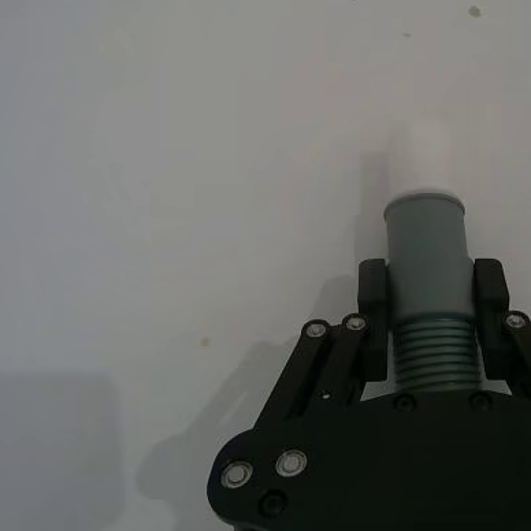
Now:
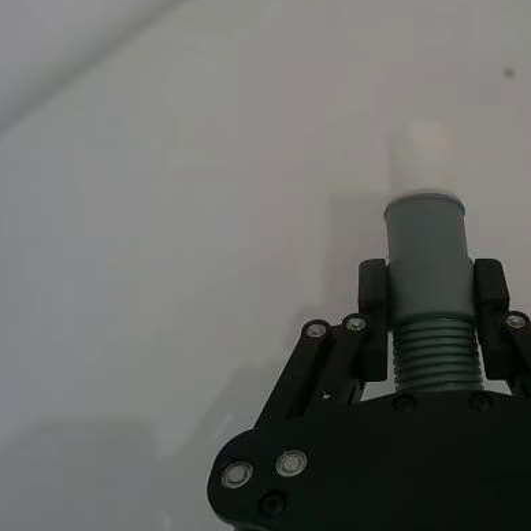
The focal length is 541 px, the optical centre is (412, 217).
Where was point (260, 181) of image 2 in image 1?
[193, 113]
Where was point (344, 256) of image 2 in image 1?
[283, 200]
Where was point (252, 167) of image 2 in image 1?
[185, 98]
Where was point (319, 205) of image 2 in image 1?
[259, 143]
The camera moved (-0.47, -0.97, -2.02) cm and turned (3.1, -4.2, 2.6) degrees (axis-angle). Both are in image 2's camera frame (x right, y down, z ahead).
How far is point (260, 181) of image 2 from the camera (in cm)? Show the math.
Match in image 1: (193, 113)
Lens distortion: small
With the camera's turn undone = (193, 113) rotated by (-3.1, 4.2, -2.6) degrees = (236, 154)
Shift in y = 154 − 181 = -27 px
Pixels from centre = 154 − 217 = -63 px
Depth = (focal length × move down − pixels from centre × move ahead) ÷ shift = (541 × (-0.97) − (-63) × (-2.02)) ÷ (-27) = (-524.77 − 127.26) ÷ (-27) = -652.03 ÷ (-27) = 24.1 cm
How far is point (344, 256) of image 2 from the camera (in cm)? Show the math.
Match in image 1: (283, 200)
Lens distortion: small
With the camera's turn undone = (283, 200) rotated by (-3.1, 4.2, -2.6) degrees = (324, 234)
Shift in y = 234 − 256 = -22 px
Pixels from centre = 234 − 217 = 17 px
Depth = (focal length × move down − pixels from centre × move ahead) ÷ shift = (541 × (-0.97) − 17 × (-2.02)) ÷ (-22) = (-524.77 − (-34.34)) ÷ (-22) = -490.43 ÷ (-22) = 22.3 cm
